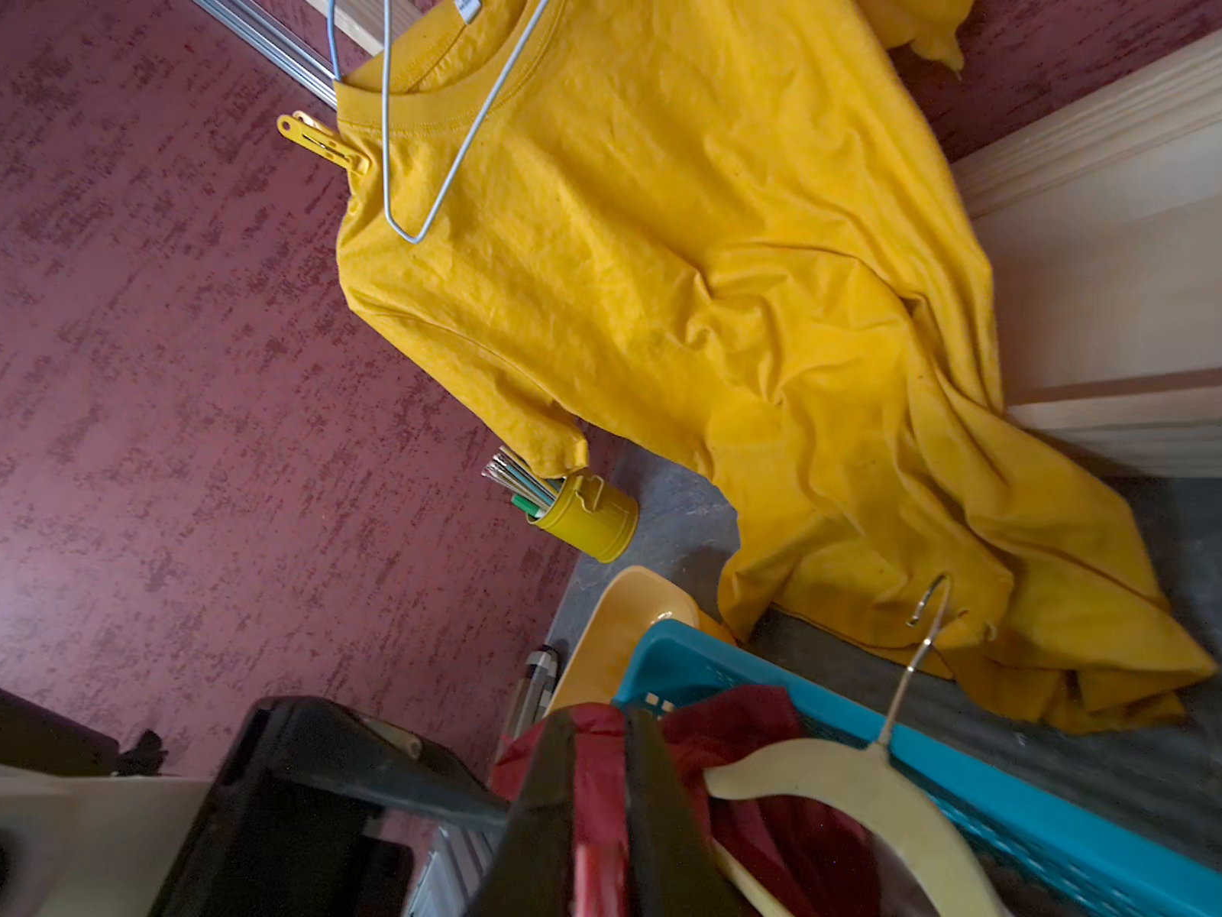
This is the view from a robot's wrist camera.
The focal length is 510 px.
The pencil cup near (590, 517) and the yellow plastic clothespin near (300, 128) sit about 44.7 centimetres from each other.
In this image, the depth of the mustard yellow cloth t-shirt is roughly 40.9 centimetres.
The camera depth at the pencil cup is 63.5 centimetres.
The real-world width of the pencil cup is close to 11.0 centimetres.
Measured from the camera, the yellow plastic clothespin is 33.8 centimetres away.
